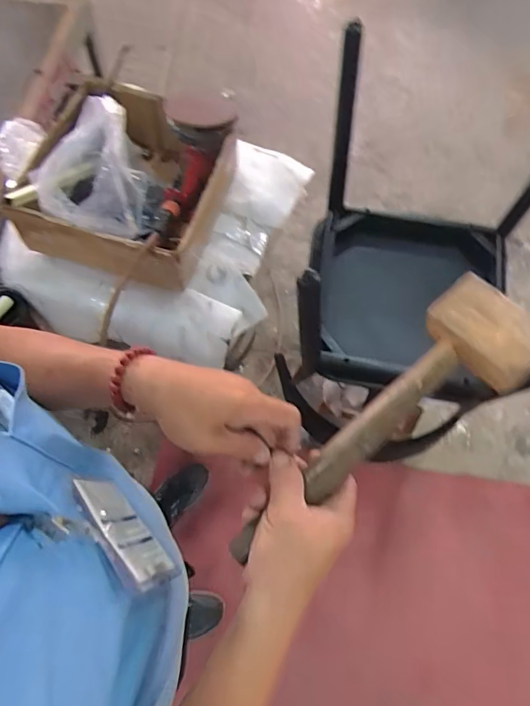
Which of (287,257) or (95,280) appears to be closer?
(95,280)

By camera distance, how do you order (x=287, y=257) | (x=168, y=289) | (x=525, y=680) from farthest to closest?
(x=287, y=257), (x=525, y=680), (x=168, y=289)

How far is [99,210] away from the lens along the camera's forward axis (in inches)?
27.26

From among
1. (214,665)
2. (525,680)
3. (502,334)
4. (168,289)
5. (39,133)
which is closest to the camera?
(214,665)

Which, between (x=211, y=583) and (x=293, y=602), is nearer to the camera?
(x=293, y=602)

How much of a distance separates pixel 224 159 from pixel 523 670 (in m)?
1.47

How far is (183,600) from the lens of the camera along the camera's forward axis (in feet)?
1.44

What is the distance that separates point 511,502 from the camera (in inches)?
53.69

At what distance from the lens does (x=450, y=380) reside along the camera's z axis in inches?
34.89

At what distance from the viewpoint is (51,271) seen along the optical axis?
810 mm

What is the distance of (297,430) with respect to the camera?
0.38 m

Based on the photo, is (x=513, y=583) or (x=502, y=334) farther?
(x=513, y=583)

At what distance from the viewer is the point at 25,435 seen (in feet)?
1.00

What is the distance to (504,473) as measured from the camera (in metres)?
1.42

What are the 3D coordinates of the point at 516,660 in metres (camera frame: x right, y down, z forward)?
(0.673, 0.825, 1.265)

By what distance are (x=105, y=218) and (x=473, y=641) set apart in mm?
1426

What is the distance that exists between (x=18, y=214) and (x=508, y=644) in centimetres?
155.2

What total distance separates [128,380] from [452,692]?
141.5cm

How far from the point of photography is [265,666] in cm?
32.9

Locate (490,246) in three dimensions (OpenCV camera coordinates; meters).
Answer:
(0.485, -0.228, 1.013)

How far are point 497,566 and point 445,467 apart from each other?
0.986 ft

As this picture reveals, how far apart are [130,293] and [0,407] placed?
1.627ft

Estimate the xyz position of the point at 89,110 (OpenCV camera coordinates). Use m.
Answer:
(-0.259, -0.359, 0.697)
